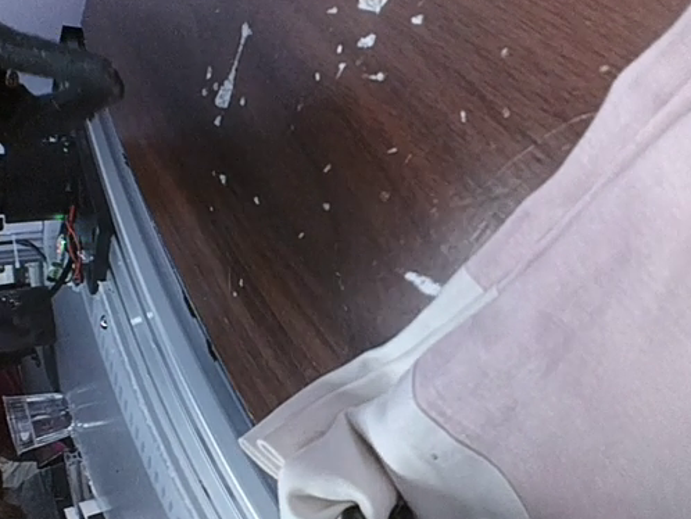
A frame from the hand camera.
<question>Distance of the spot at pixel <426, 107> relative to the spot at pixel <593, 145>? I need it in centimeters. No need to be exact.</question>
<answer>Best guess: 4 cm.</answer>
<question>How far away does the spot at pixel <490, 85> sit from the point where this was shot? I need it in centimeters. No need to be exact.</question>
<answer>Maybe 8 cm.</answer>
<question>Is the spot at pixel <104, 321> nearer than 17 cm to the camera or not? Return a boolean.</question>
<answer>False</answer>
